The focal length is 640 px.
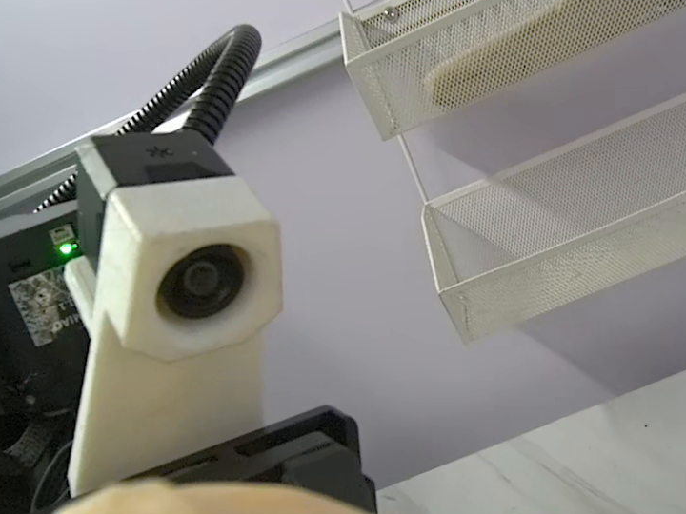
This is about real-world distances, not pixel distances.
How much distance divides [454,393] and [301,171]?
26.3cm

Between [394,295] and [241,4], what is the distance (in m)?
0.290

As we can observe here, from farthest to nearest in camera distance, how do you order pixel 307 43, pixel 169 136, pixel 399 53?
pixel 307 43, pixel 399 53, pixel 169 136

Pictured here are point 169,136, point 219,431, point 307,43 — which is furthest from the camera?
point 307,43

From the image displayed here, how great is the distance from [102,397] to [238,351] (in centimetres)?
3.1

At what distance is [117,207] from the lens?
13.7 cm

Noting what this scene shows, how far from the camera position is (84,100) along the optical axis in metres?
0.648

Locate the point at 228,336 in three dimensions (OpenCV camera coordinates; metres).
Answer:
(-0.025, 0.017, 0.157)

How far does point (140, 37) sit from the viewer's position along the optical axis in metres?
0.626

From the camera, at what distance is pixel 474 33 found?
44.4 centimetres

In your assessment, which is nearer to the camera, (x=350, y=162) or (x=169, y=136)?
(x=169, y=136)

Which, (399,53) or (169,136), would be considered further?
(399,53)

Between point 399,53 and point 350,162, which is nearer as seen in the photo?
point 399,53

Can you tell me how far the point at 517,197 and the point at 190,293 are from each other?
1.573 feet

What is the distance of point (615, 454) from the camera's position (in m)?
0.508

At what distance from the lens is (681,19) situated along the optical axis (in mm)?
531

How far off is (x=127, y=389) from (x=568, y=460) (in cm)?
47.0

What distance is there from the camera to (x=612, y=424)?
55.1 centimetres

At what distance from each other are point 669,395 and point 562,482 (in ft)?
0.431

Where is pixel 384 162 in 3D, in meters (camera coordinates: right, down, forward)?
(0.045, -0.085, 0.619)

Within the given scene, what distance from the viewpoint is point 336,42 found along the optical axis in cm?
58.8

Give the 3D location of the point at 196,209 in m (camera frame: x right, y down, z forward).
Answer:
(-0.029, -0.009, 0.143)

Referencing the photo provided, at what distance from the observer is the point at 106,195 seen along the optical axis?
13.8cm
